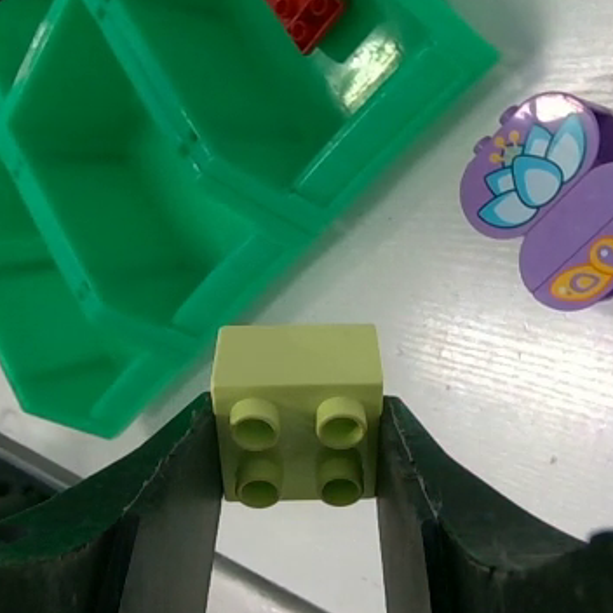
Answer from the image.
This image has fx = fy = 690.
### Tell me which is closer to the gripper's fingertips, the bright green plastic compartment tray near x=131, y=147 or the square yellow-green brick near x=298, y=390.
the square yellow-green brick

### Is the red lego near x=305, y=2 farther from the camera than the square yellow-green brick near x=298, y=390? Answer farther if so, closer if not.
farther

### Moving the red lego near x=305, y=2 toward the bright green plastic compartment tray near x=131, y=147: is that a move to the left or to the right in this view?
left

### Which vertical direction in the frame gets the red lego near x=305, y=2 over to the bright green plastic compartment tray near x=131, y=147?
down

